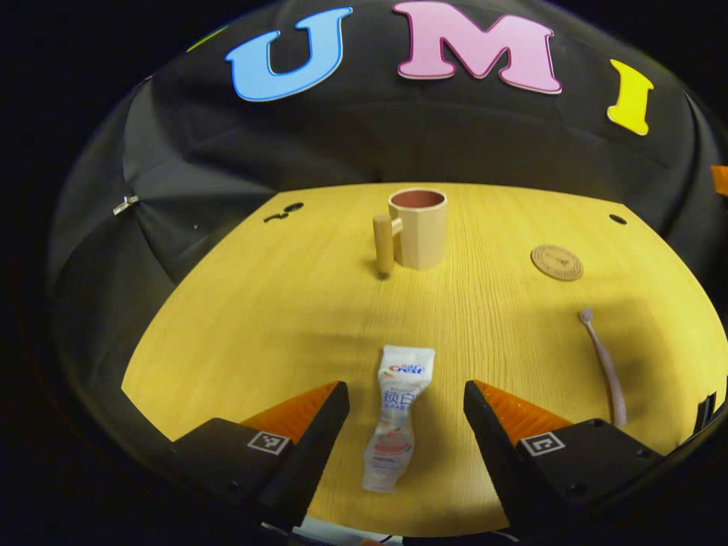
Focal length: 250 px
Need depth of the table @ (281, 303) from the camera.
327 mm
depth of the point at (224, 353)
273 mm
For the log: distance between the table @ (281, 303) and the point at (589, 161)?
766 mm
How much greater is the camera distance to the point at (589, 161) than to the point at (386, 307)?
54 mm
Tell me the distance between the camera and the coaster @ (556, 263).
284 mm
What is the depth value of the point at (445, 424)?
167 mm
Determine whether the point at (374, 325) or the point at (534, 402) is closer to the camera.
the point at (534, 402)
